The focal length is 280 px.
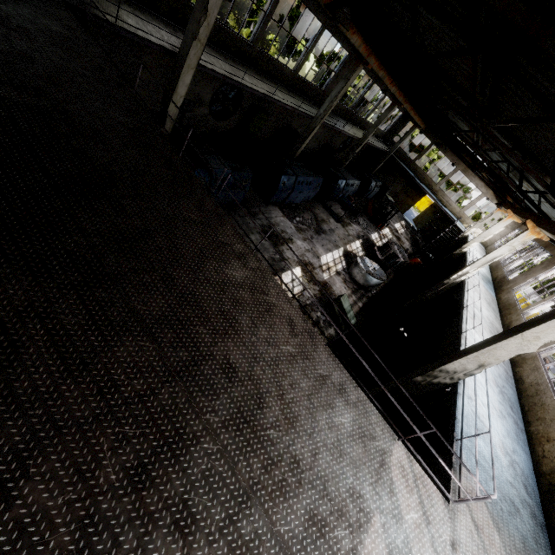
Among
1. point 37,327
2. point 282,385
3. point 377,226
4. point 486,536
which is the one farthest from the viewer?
point 377,226

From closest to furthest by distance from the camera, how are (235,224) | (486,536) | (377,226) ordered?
(486,536) < (235,224) < (377,226)

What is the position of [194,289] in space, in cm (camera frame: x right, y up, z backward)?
(-115, -16, -384)

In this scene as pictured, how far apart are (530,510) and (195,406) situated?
23.7 ft

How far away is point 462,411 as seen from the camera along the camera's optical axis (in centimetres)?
600

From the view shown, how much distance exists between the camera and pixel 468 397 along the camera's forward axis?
270 inches

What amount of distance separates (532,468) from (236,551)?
8.03 meters

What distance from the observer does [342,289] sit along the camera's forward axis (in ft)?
48.9

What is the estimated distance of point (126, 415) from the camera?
2.53m

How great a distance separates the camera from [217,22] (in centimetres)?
1166

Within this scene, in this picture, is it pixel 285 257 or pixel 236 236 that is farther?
pixel 285 257

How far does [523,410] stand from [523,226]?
28511 millimetres

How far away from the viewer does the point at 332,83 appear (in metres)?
19.8

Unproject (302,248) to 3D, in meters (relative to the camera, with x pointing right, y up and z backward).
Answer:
(1.33, 1.56, -14.95)

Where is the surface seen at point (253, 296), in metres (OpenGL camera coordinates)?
(-0.38, -0.30, -4.46)

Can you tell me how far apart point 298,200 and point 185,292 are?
1540 centimetres

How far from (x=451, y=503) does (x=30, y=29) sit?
11.0 meters

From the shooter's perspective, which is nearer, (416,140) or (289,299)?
(289,299)

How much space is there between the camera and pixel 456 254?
883 inches

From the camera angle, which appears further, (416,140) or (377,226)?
(416,140)

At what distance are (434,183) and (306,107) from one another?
76.0ft

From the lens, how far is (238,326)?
3906 mm

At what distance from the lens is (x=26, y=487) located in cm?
195
